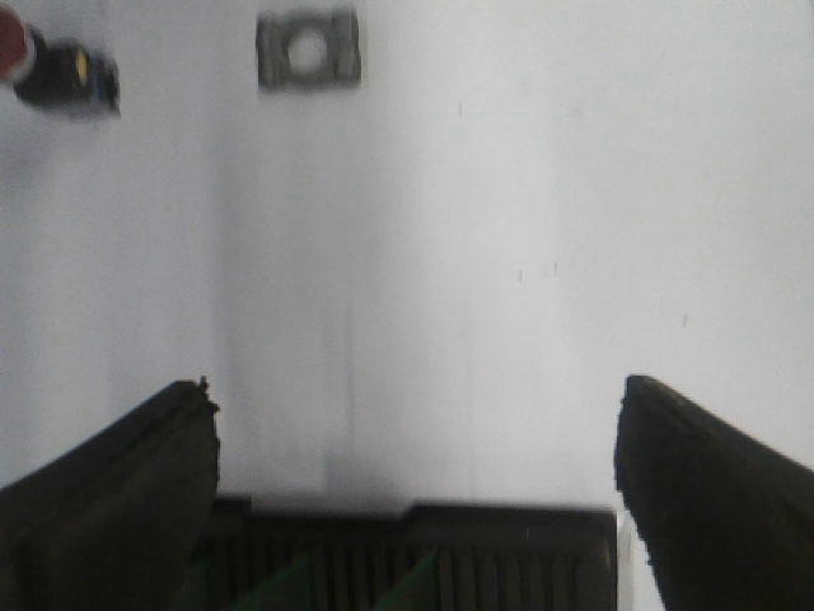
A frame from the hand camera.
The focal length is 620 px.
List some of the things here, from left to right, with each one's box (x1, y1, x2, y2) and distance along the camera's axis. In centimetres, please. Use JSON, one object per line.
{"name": "black ribbed tray", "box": [177, 500, 617, 611], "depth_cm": 26.8}
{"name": "gray metal block", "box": [256, 9, 361, 90], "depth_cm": 31.0}

